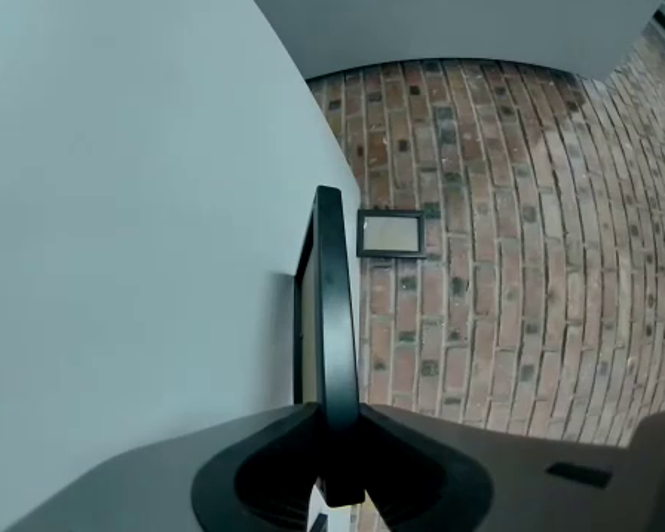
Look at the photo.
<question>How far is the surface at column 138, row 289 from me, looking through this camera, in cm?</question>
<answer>8.2</answer>
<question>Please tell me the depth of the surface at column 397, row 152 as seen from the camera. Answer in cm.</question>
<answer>53.7</answer>
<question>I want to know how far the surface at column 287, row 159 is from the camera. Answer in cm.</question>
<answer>21.7</answer>
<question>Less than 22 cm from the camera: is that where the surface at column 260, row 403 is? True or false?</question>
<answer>True</answer>
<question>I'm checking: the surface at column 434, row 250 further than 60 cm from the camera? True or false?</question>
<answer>False</answer>
